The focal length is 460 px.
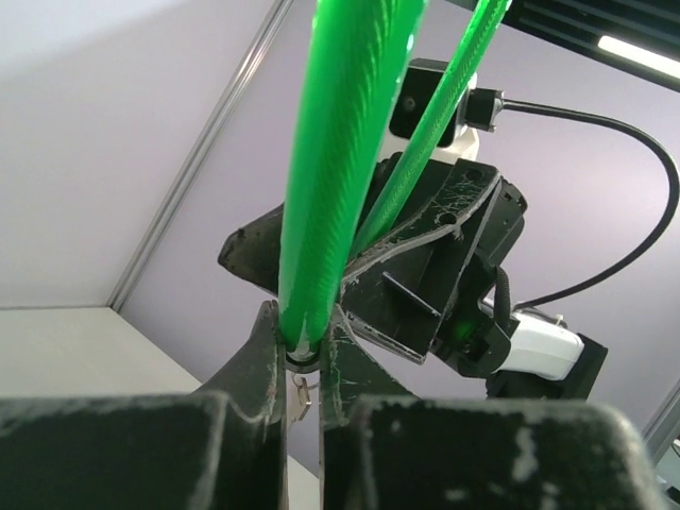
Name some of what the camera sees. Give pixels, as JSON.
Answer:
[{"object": "small key", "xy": [300, 396]}]

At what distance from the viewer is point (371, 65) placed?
0.07 m

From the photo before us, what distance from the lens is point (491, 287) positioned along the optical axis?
342 millimetres

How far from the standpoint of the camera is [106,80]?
73.8cm

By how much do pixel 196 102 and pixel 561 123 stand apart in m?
0.72

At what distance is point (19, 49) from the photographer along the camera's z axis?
597 mm

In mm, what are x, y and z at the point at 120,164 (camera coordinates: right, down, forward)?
(-426, -176, 857)

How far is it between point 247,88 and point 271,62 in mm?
80

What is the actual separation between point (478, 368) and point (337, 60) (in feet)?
1.03

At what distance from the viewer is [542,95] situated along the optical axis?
34.64 inches

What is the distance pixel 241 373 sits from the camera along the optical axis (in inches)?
3.44

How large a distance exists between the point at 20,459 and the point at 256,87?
42.49 inches

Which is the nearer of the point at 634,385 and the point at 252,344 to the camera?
the point at 252,344

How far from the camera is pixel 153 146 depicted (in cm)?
90.7

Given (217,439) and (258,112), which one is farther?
(258,112)

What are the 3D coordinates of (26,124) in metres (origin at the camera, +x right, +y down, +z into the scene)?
(-0.476, -0.197, 0.659)

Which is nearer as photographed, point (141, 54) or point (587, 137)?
point (141, 54)

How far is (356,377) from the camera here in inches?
3.38
